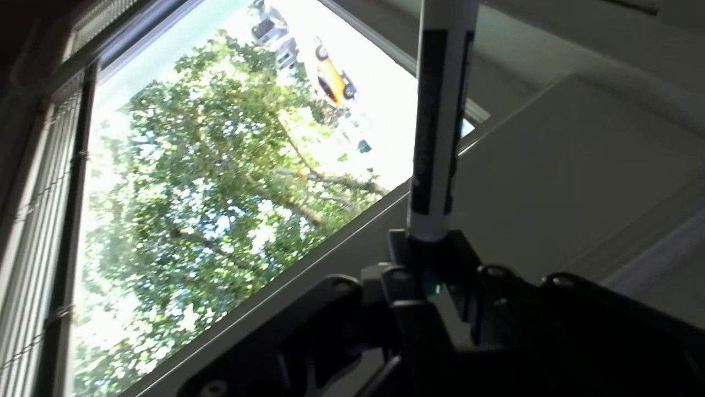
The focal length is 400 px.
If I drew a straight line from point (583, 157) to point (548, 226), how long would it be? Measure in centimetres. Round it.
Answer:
6 cm
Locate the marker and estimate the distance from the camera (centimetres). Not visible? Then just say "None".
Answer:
(440, 127), 13 cm
